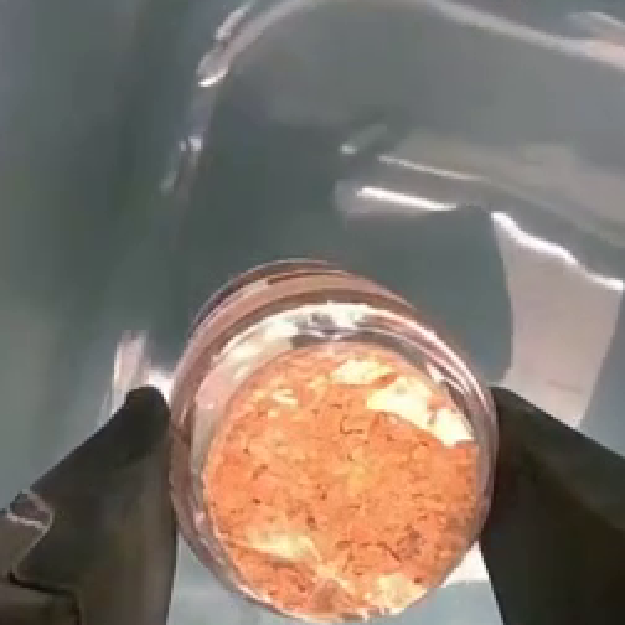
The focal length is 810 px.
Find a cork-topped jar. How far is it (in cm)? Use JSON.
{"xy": [331, 469], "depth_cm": 9.0}
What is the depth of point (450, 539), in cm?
9.2
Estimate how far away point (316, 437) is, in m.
0.089
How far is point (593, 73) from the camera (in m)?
0.166
